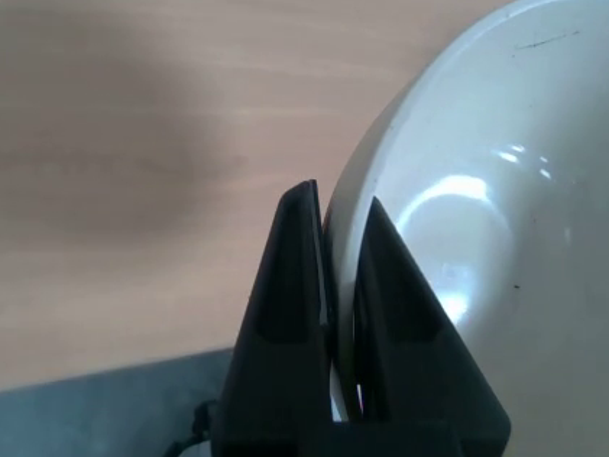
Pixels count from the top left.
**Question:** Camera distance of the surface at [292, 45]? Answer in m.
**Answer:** 0.354

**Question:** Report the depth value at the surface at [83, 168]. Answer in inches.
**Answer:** 11.0

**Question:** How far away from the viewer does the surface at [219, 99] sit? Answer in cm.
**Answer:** 32.3

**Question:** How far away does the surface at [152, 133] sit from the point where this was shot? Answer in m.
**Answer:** 0.301

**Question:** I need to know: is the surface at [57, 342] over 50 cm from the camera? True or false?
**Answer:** False.

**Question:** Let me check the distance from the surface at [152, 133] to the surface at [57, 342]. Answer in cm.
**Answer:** 13.7

